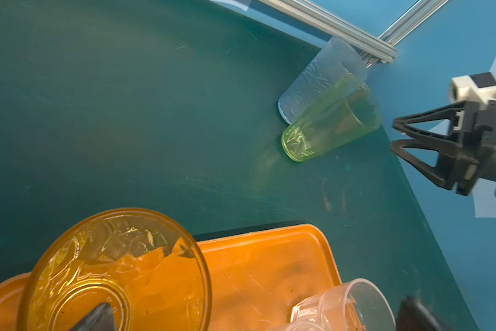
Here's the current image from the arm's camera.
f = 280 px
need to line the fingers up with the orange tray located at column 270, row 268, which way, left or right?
right
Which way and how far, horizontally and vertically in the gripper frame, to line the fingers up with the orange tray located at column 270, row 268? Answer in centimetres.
2.3cm to the right / 18.7cm down
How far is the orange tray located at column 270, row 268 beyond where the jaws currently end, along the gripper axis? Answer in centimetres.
18.8cm
